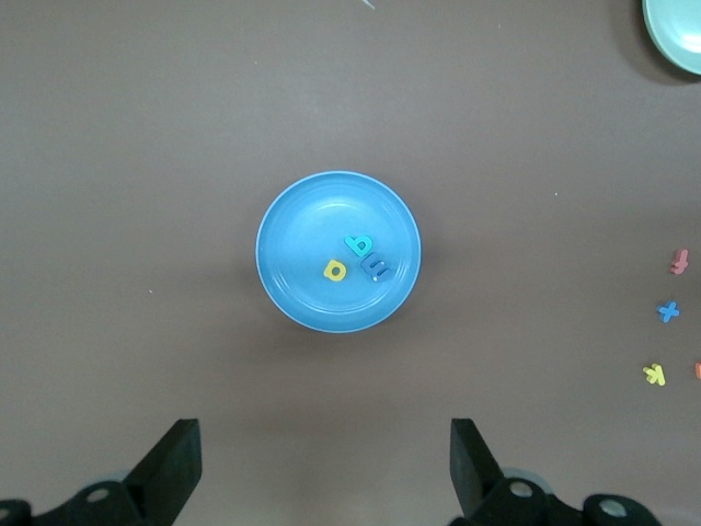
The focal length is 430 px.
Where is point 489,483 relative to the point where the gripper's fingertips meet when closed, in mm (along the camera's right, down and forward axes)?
(47, -4, -51)

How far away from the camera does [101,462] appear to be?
57.4 cm

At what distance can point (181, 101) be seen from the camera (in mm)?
485

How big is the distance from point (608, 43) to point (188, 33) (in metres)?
0.491

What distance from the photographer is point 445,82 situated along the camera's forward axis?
0.501 meters

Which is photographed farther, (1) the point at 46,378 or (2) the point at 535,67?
(1) the point at 46,378

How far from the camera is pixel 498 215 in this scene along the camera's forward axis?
539mm

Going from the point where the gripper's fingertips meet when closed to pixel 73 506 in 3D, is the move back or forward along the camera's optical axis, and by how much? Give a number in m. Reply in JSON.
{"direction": "back", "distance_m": 0.065}

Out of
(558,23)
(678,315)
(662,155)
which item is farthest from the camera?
(678,315)

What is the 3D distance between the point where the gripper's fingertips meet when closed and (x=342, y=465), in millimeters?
487

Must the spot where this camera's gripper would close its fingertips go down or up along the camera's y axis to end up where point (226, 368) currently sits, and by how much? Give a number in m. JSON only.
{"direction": "down", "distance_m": 0.071}

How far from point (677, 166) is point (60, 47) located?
2.469 feet

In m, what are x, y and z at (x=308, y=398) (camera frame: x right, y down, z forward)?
(-0.062, 0.177, 0.574)

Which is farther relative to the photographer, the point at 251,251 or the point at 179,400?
the point at 179,400

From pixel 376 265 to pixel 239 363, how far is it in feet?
0.725

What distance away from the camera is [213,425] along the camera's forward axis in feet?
1.881

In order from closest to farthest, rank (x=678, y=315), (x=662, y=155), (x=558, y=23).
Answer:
(x=558, y=23) < (x=662, y=155) < (x=678, y=315)

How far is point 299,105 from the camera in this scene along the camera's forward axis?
0.496 meters

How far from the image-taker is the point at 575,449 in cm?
62.0

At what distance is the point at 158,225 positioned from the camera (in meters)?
0.513

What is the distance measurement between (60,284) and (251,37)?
376 millimetres

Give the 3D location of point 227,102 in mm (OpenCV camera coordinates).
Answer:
(-147, -191, 489)

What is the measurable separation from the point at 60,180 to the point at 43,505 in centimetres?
44.7

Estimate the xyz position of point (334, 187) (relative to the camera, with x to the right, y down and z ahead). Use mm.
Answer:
(-23, -96, 510)

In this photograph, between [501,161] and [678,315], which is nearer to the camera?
[501,161]

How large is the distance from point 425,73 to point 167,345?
46.5 centimetres

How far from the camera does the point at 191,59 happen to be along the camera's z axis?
0.477 meters
